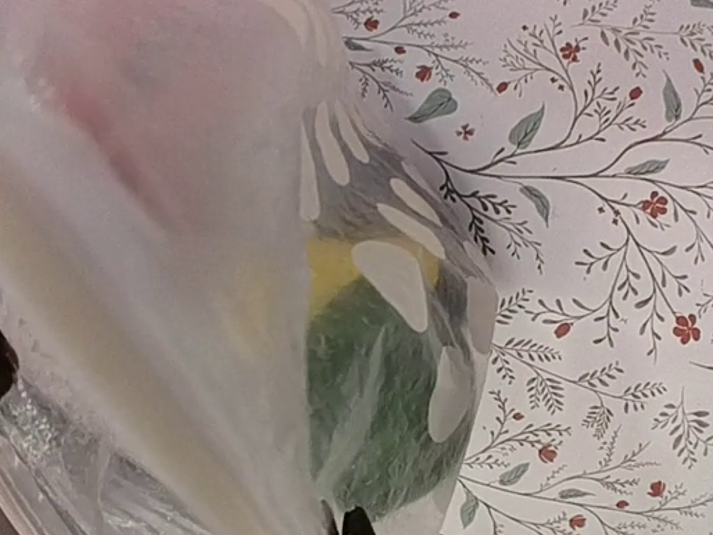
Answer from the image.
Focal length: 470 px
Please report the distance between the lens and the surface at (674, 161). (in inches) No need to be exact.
I'd say 9 inches.
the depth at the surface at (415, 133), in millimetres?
295 millimetres from the camera.
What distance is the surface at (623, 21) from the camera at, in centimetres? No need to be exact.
I'd estimate 24 centimetres.
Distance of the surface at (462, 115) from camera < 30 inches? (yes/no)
Yes
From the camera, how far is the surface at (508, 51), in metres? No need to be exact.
0.27 metres, roughly.
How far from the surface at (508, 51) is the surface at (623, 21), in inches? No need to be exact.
~3 inches
